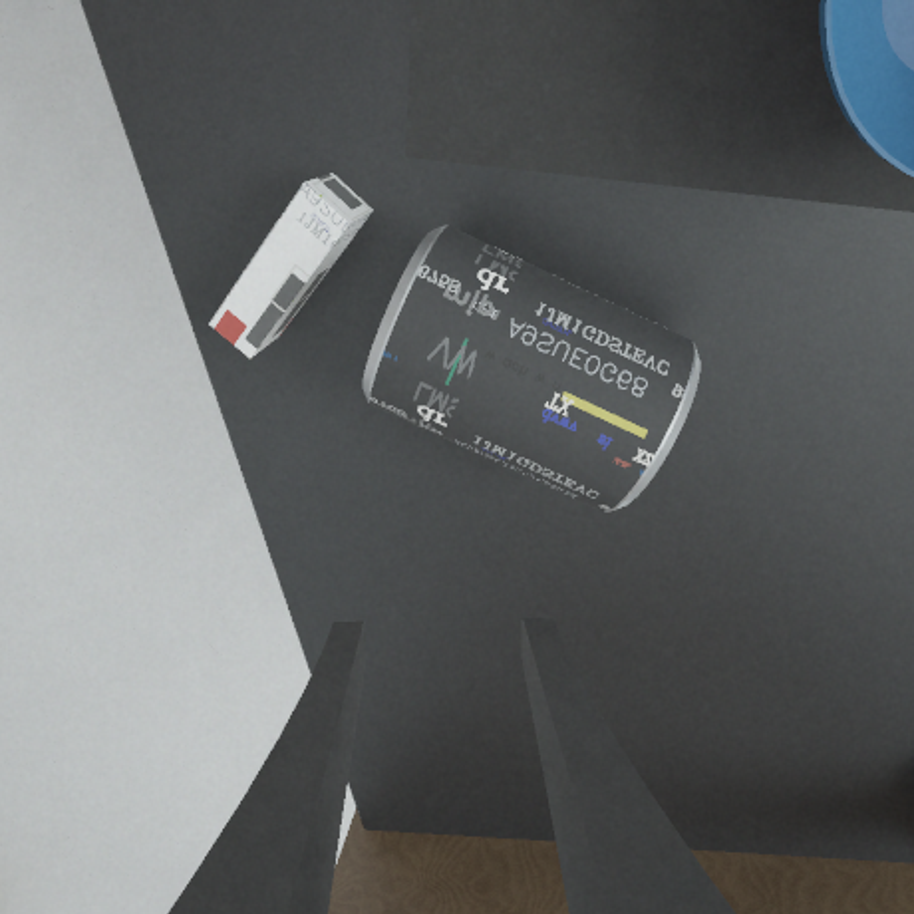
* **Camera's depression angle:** 61 degrees
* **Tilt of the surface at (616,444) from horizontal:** 6 degrees
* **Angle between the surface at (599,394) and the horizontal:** 26 degrees
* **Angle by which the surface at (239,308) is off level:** 0 degrees
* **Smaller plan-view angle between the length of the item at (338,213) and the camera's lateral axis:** 49 degrees
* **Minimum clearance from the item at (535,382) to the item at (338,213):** 1.2 inches
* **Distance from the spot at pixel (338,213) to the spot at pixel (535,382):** 4.0 inches
